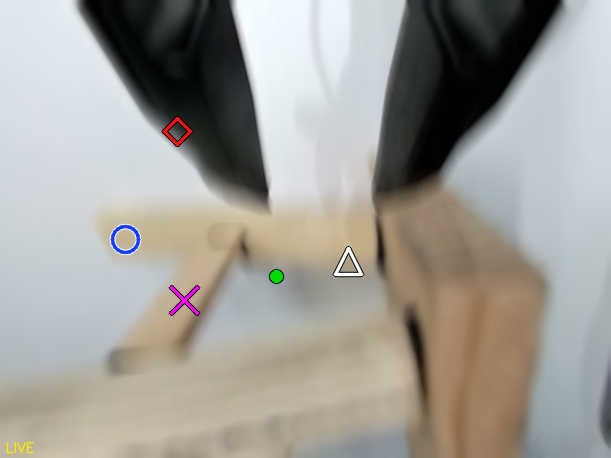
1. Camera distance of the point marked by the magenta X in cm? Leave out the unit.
13.6
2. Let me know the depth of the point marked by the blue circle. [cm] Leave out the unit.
20.9
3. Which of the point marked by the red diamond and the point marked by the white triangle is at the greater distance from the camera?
point marked by the white triangle
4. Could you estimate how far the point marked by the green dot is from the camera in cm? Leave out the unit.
22.2
